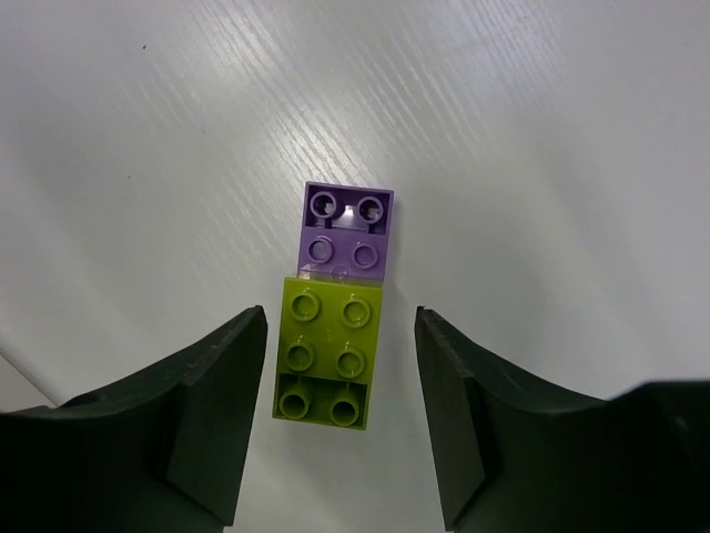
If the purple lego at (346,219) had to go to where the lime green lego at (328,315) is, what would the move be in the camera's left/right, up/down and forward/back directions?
left 0.5 centimeters; down 3.3 centimeters; back 2.0 centimeters

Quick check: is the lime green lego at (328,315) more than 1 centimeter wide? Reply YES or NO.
YES

